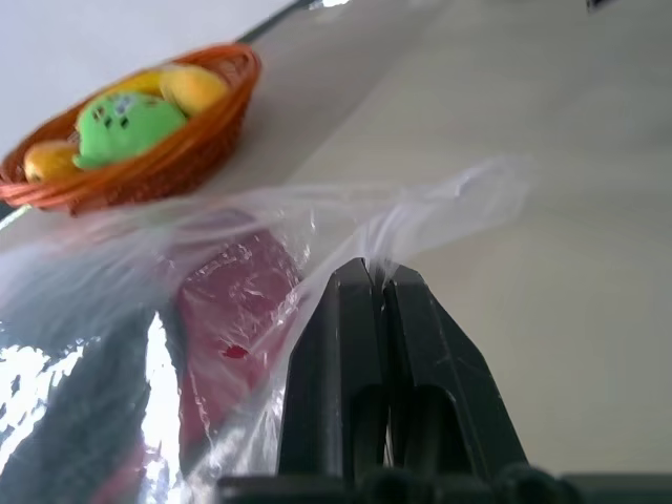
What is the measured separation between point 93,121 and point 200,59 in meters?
0.123

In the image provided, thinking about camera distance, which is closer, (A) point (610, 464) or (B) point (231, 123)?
(A) point (610, 464)

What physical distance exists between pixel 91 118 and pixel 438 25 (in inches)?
13.88

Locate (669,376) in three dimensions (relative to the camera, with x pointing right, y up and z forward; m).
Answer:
(0.112, -0.042, 0.137)

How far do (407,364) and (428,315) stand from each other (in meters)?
0.011

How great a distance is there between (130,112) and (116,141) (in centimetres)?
2.9

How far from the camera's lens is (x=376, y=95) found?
35.6 cm

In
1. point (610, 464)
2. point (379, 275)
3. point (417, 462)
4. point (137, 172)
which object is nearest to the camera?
point (417, 462)

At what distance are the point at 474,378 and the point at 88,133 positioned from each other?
1.254 feet

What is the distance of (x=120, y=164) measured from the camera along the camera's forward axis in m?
0.307

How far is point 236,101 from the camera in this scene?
35.3 cm

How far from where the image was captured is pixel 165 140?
0.316 meters

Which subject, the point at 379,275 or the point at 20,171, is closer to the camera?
the point at 379,275

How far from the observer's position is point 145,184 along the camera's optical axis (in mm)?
322

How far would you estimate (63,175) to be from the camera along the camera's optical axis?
325mm

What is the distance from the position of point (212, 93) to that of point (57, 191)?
14.7 centimetres

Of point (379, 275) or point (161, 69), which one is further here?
point (161, 69)

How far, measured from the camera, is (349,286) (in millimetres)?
79

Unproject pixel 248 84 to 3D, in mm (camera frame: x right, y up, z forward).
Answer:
(-77, 149, 363)

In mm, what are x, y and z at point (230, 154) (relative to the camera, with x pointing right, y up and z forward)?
(-95, 89, 373)

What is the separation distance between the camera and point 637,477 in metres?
0.050

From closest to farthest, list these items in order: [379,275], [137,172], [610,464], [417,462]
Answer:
[417,462] → [379,275] → [610,464] → [137,172]

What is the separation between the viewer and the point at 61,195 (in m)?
0.300
